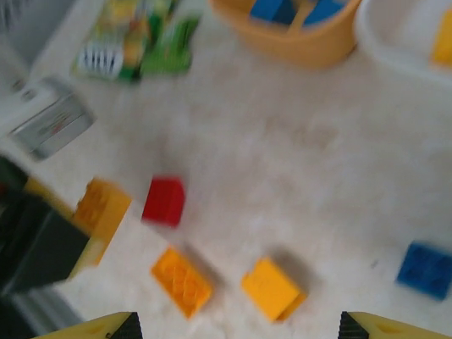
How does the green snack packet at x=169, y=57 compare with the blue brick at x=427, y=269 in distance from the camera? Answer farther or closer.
Farther
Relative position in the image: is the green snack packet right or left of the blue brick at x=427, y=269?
Left
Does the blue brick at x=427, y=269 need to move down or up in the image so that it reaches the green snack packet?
Up
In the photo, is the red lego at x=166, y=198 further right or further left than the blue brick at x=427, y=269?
Left
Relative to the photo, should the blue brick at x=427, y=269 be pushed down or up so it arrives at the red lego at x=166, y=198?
Up
